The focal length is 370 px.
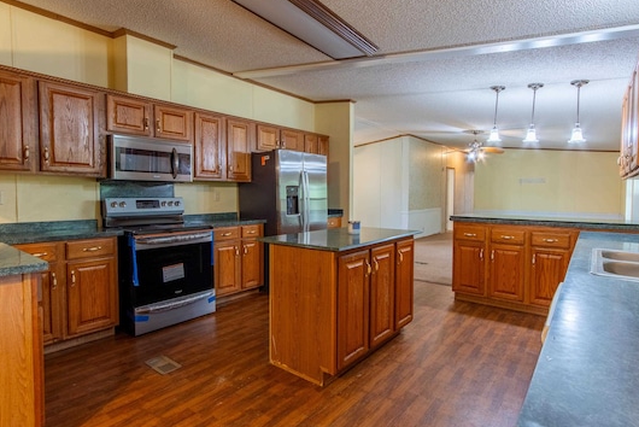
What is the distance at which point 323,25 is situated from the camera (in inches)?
110

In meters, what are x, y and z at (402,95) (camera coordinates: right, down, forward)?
(1.14, -1.62, 4.94)

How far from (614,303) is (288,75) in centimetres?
386

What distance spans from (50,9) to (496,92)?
4704mm

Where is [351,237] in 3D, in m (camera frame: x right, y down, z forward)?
(0.24, 0.17, 2.65)

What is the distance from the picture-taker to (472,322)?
3399 mm

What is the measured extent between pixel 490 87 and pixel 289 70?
2481mm

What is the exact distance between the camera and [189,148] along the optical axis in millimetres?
3695

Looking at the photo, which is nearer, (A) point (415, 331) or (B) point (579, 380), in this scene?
(B) point (579, 380)

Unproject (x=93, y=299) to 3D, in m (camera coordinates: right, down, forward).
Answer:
(-1.77, 0.67, 3.01)

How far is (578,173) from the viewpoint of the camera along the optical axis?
9.70 m

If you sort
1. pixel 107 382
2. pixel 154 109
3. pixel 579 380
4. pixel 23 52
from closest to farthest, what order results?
pixel 579 380 < pixel 107 382 < pixel 23 52 < pixel 154 109

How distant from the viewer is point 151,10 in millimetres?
2828

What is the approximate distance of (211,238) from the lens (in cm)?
364

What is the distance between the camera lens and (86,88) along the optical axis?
3.02 m

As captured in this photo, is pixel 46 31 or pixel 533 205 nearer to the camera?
pixel 46 31

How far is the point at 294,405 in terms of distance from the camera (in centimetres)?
215

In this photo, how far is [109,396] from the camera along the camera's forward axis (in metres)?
2.28

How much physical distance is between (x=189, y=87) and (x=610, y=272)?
3.97 meters

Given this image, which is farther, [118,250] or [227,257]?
[227,257]

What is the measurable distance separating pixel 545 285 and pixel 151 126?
4.04m

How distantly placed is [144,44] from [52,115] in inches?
40.7

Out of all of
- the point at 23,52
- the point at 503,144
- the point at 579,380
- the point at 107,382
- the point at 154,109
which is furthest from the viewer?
the point at 503,144
